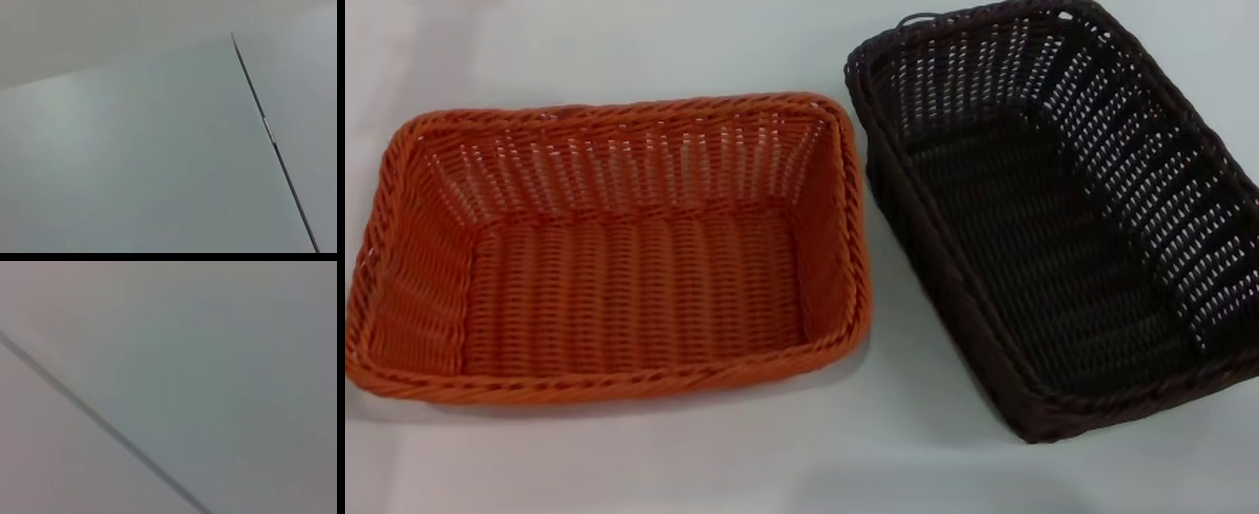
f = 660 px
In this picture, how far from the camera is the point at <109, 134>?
Roughly 32.2 in
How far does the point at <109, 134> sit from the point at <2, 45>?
Roughly 11.6 in
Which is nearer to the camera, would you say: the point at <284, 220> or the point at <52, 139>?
The point at <284, 220>
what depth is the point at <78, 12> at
Roughly 41.0 in
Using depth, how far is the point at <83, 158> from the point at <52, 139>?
Roughly 2.4 in
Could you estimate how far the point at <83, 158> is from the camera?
Roughly 31.3 in
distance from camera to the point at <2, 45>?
Roughly 39.9 in
